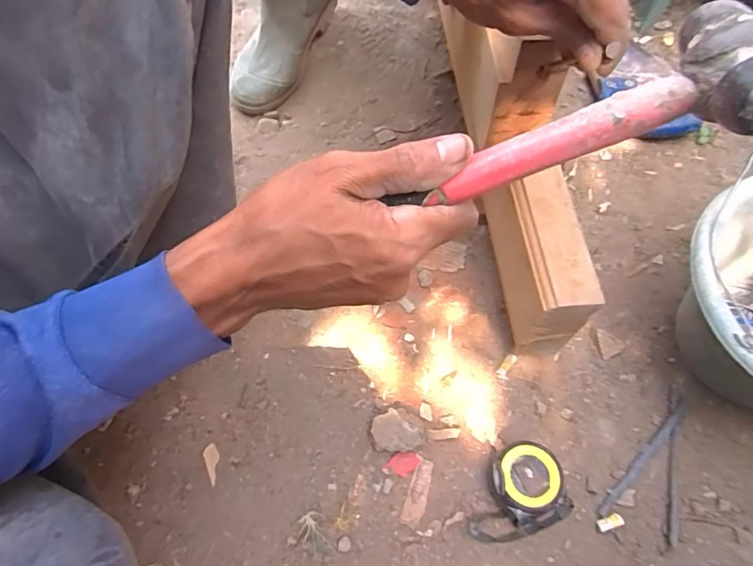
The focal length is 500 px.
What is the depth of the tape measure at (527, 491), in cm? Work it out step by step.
Endpoints: (473, 515), (569, 514)
True size ~ 9.8 cm
Apparent size = sqrt((569 - 473)**2 + (515 - 514)**2) = 96 px
Depth = focal length * true size / apparent size = 500 * 9.8 / 96 = 51.0 cm
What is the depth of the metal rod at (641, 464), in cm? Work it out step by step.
Endpoints: (684, 401), (601, 517)
True size ~ 15.3 cm
Apparent size = sqrt((684 - 601)**2 + (517 - 401)**2) = 143 px
Depth = focal length * true size / apparent size = 500 * 15.3 / 143 = 53.5 cm
